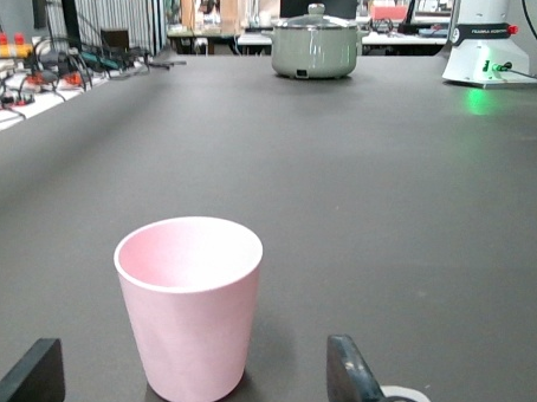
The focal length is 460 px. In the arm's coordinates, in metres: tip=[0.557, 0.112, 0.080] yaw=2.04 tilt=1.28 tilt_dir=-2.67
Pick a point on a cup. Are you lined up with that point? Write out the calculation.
Cup: pixel (189, 309)
Where the gripper would land if it went straight down: below the image
Gap right in the image ≈ -0.007 m
Gap up in the image ≈ 0.045 m
Image right, in the arm's axes = (cos(yaw), sin(yaw)) = (cos(2.04), sin(2.04)) = (-0.452, 0.892)
Image up, in the arm's axes = (-sin(yaw), cos(yaw)) = (-0.892, -0.452)
Move = gap right × image right + gap up × image up = -0.007 × (-0.452, 0.892) + 0.045 × (-0.892, -0.452) = (-0.037, -0.027) m
Goal = tip + move = (0.557, 0.112) + (-0.037, -0.027) = (0.520, 0.085) m
Distance to move = √((-0.037)² + (-0.027)²) = 0.046 m
Lined up (within 0.02 m)? 0.046 ≥ 0.02, so no
